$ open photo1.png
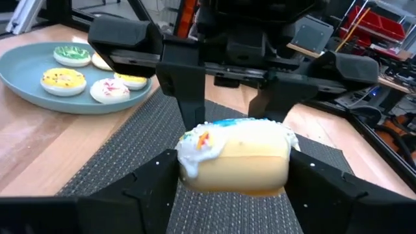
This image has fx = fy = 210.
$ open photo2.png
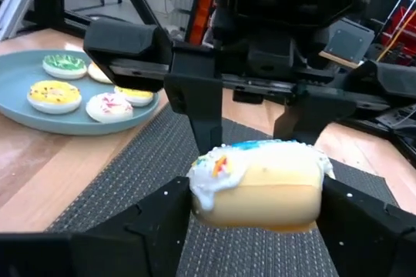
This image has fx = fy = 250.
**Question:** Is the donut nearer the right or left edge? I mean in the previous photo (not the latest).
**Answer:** Left

